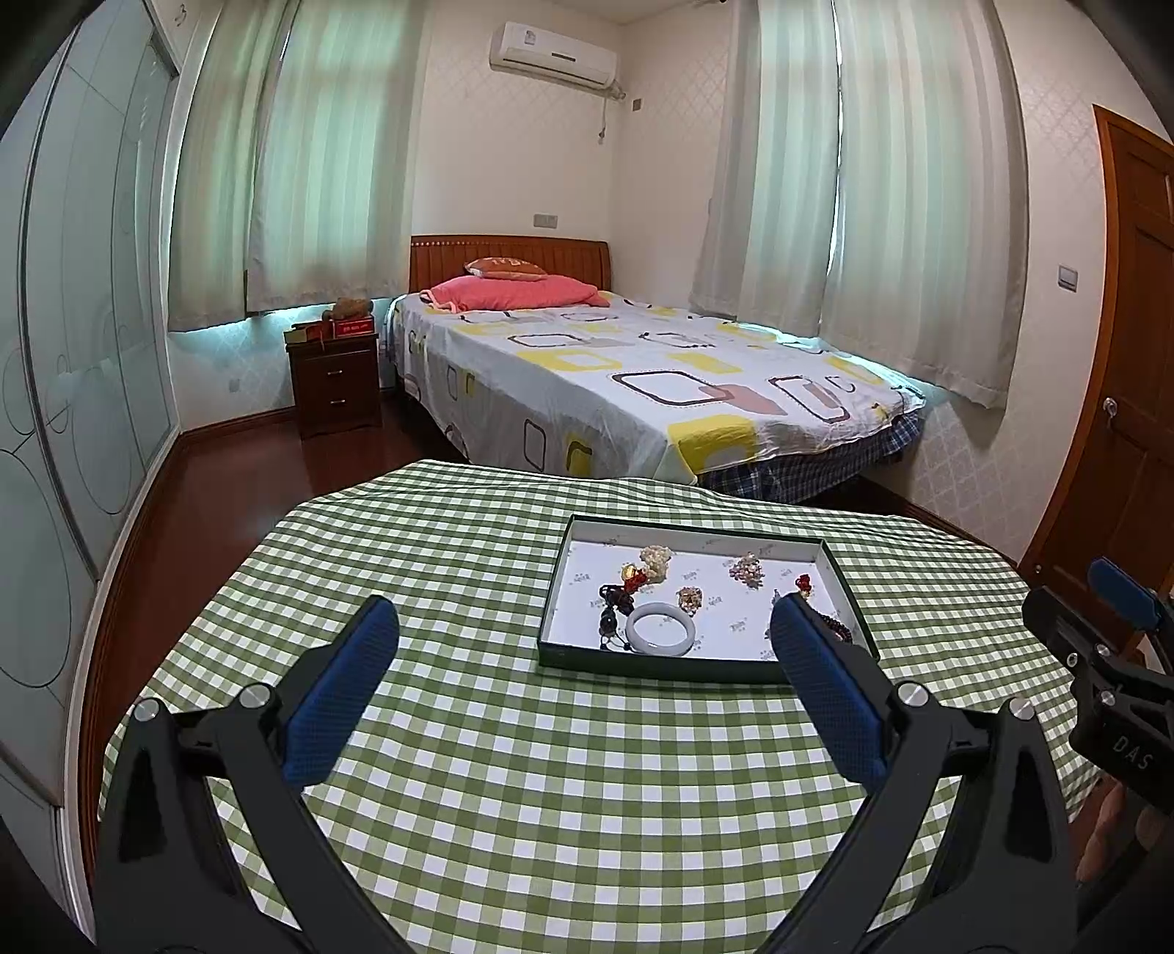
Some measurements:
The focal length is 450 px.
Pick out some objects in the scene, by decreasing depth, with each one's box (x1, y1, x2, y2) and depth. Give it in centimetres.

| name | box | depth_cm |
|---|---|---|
| red pillow | [421, 275, 610, 313] | 204.5 |
| brown wooden nightstand | [286, 334, 382, 439] | 191.1 |
| light green curtain | [690, 0, 839, 335] | 180.9 |
| bed | [389, 236, 925, 502] | 91.8 |
| black beaded bracelet | [599, 585, 635, 652] | 45.4 |
| jewelry tray | [538, 516, 879, 685] | 41.0 |
| bed | [145, 462, 1094, 954] | 25.7 |

